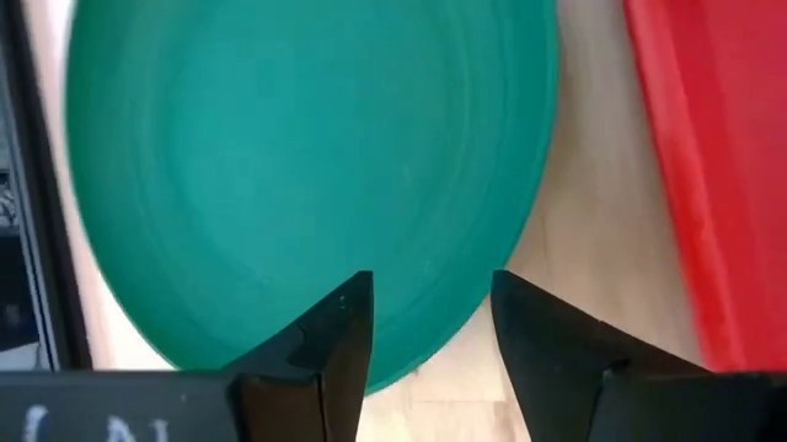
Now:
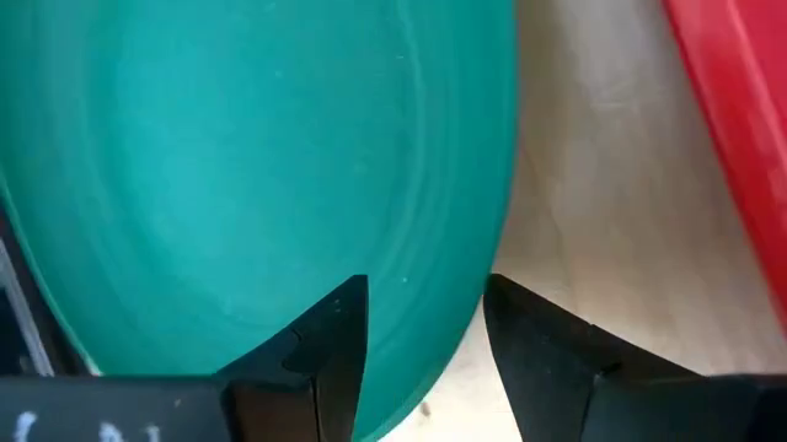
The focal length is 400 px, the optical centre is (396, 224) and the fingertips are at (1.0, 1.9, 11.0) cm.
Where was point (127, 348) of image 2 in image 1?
[162, 304]
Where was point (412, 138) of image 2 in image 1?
[453, 150]
